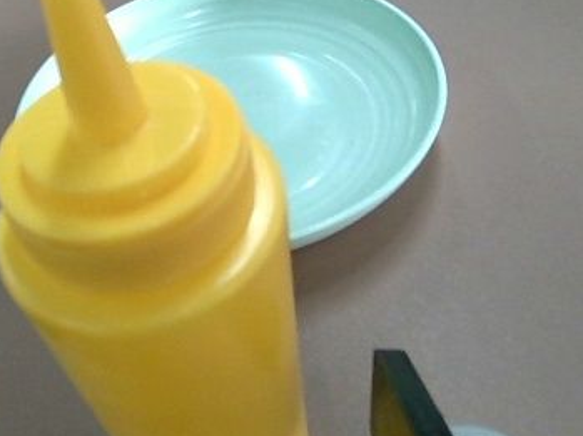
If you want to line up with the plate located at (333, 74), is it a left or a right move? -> right
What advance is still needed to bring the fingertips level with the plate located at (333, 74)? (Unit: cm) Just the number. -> 17.2
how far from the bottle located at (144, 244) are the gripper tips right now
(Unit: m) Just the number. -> 0.094
